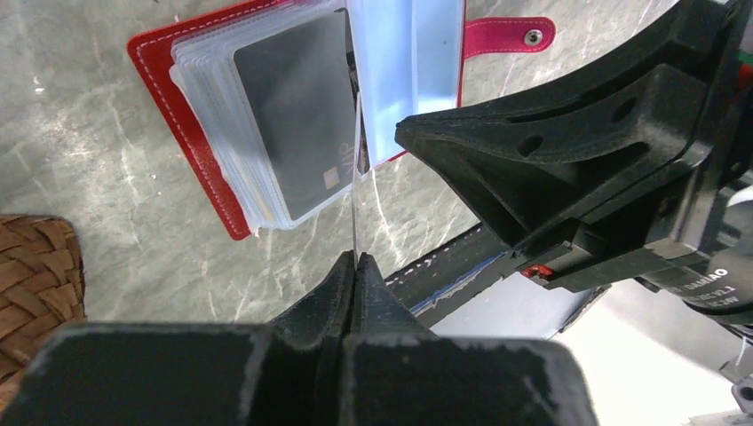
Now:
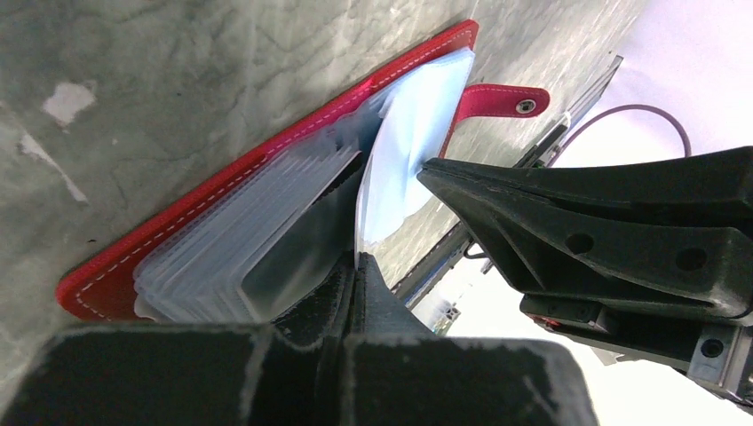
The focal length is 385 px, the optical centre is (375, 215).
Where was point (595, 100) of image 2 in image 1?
hidden
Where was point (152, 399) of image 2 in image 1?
on the gripper
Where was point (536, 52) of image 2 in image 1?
[564, 19]
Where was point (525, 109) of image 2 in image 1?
[533, 40]
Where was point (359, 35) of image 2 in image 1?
out of view
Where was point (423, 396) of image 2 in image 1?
on the gripper
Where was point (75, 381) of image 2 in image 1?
on the gripper
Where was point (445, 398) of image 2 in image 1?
on the gripper
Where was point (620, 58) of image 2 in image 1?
hidden
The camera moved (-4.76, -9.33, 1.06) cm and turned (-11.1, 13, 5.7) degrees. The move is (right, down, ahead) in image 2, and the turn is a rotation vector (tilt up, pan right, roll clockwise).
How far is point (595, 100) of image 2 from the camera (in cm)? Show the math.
Match in image 1: hidden, so can't triangulate
Depth by eye ≈ 61.6 cm
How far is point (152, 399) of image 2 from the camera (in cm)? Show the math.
Match in image 1: it moves with the camera, so can't triangulate
Depth by eye ≈ 3.0 cm
